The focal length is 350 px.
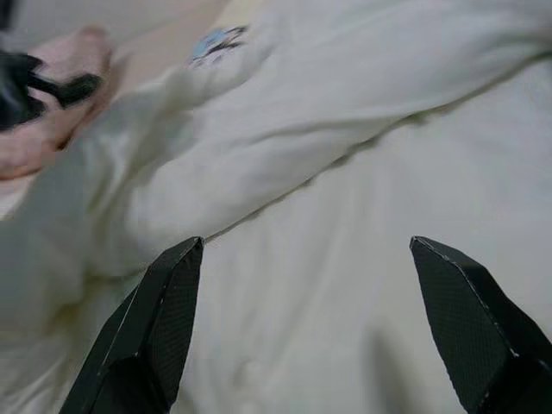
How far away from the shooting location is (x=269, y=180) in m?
0.345

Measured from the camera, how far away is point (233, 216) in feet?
1.157

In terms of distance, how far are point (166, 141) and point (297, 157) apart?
0.550ft

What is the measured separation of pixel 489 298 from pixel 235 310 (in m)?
0.264

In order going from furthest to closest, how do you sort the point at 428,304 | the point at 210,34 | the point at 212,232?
1. the point at 210,34
2. the point at 212,232
3. the point at 428,304

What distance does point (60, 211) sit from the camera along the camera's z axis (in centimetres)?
32.5

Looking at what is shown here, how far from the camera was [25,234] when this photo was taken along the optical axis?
1.009 feet

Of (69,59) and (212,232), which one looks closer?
(212,232)

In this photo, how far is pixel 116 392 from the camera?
0.064m

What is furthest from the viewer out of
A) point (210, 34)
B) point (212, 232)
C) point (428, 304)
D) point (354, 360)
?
point (210, 34)

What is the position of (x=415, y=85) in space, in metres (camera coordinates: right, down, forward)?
(0.118, -0.101, 0.295)

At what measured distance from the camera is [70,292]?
33.3 centimetres

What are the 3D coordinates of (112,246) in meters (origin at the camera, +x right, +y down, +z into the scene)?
(-0.161, 0.041, 0.350)

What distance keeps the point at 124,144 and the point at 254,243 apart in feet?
0.585

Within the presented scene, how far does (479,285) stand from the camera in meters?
0.079

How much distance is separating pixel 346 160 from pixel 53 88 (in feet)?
1.013

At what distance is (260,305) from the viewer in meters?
0.309

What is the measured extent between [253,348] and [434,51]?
289 millimetres

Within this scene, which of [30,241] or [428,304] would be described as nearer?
[428,304]

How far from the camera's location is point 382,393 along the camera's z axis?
0.226m

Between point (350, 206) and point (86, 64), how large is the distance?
0.771 metres

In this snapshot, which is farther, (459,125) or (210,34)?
(210,34)

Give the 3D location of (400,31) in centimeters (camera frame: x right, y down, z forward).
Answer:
(11.3, -15.6, 31.3)
